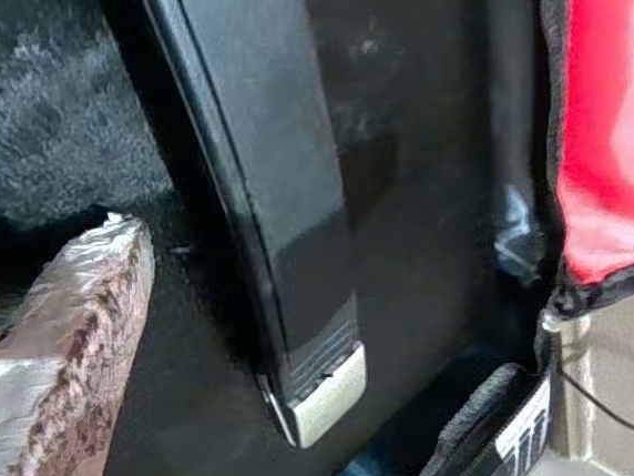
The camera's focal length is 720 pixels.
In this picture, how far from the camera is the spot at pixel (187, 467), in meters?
0.19 m

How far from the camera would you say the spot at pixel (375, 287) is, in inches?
8 in

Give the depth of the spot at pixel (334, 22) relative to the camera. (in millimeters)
162 mm

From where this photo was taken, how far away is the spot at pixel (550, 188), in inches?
9 in

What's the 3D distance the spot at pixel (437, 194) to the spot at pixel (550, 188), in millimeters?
43 mm

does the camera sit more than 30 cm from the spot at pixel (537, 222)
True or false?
False

